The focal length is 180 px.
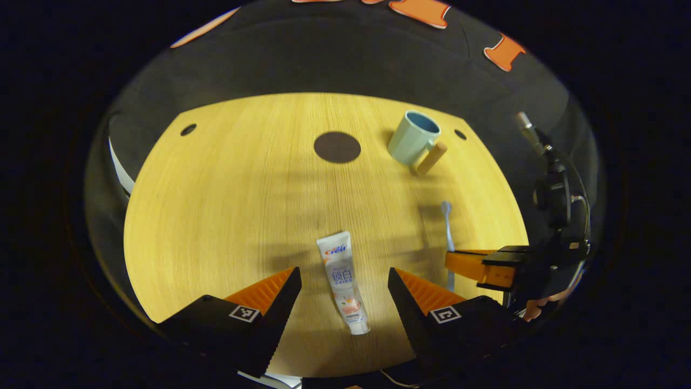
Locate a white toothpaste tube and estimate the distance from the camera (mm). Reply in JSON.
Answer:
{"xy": [343, 281], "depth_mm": 203}

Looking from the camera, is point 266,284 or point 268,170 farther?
point 268,170

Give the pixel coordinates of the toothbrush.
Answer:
(447, 227)

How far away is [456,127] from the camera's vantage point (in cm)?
51.6

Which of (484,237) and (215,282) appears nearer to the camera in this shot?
(215,282)

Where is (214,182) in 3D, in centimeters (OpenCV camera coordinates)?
(-24.8, -3.3, 26.0)

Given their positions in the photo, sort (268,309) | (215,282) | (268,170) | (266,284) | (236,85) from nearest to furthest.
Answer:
1. (268,309)
2. (266,284)
3. (215,282)
4. (268,170)
5. (236,85)

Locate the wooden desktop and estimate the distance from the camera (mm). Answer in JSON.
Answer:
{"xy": [216, 205], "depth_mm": 241}

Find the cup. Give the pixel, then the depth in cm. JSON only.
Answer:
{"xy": [413, 137], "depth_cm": 28.9}

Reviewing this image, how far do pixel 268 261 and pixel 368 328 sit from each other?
0.627 feet

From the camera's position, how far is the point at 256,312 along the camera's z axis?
0.067 m

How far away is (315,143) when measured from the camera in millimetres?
342

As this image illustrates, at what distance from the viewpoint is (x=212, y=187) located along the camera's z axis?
0.255m

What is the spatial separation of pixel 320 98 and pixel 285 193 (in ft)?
1.240

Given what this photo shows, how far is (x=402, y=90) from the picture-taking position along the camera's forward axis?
0.449 meters

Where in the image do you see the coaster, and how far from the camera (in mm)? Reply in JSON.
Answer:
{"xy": [337, 147], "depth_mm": 345}

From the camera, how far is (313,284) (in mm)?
215

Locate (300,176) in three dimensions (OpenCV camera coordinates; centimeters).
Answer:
(-7.7, -4.3, 29.7)

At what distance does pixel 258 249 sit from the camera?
0.224 meters

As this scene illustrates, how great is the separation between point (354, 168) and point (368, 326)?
12.37 inches

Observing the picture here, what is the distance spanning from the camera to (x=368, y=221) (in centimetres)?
27.6

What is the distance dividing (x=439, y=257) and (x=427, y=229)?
0.065 m
